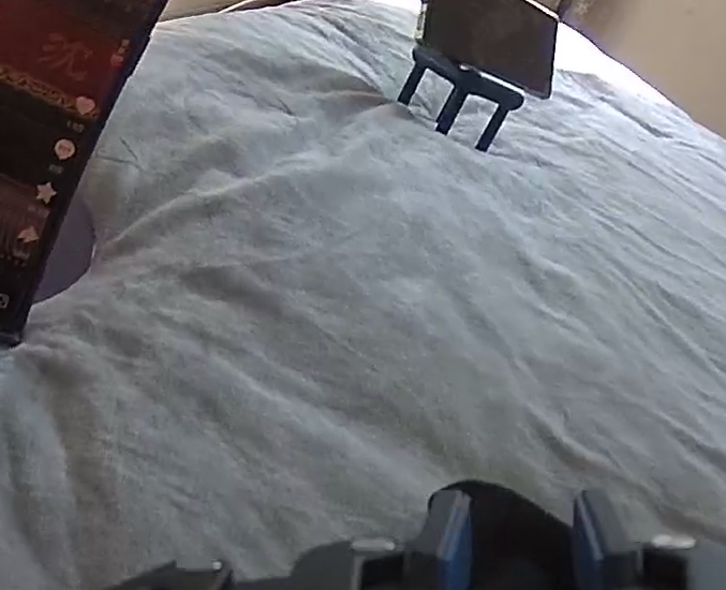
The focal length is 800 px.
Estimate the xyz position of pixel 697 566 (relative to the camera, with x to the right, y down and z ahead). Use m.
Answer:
(0.040, 0.033, 0.087)

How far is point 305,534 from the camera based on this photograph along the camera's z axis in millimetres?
208

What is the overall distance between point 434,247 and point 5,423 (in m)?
0.240

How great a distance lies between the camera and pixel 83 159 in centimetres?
23.4

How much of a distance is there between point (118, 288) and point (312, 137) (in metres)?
0.196

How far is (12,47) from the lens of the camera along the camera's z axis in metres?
0.217

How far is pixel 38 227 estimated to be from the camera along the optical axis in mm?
232

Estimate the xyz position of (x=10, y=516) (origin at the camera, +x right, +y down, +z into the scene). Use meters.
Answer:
(-0.085, 0.050, 0.171)

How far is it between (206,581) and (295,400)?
163 millimetres

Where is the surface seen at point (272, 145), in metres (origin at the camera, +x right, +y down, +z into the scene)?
(-0.047, -0.075, 0.399)

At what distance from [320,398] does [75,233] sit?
4.56 inches

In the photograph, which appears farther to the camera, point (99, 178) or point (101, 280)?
point (99, 178)

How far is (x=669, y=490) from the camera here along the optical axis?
29.6cm

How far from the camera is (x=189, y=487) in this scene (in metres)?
0.204

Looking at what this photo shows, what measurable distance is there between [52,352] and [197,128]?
0.581ft

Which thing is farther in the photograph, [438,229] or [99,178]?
[438,229]

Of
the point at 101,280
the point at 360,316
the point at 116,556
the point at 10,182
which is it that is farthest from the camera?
the point at 360,316

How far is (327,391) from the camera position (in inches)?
10.44

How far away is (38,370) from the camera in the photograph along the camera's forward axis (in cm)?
22.0

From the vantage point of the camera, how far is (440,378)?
0.293 metres

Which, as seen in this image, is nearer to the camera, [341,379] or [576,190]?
[341,379]

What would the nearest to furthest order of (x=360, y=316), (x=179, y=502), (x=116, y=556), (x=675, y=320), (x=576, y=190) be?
(x=116, y=556) < (x=179, y=502) < (x=360, y=316) < (x=675, y=320) < (x=576, y=190)

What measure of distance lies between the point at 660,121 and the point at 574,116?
335 mm
